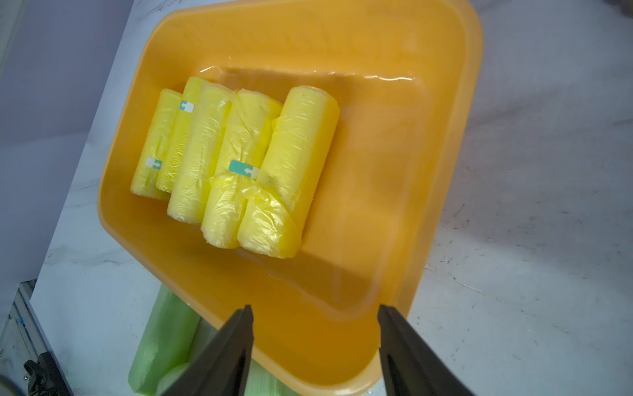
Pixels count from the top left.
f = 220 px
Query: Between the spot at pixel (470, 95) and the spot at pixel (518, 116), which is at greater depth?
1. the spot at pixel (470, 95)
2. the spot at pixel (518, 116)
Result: 2
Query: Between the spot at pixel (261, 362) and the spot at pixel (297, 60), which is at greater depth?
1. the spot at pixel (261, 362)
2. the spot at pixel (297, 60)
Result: 2
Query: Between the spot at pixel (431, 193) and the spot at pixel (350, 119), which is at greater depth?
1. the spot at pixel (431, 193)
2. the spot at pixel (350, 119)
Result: 2
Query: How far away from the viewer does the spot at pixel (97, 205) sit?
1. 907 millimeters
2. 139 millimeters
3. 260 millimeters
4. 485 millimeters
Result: 3
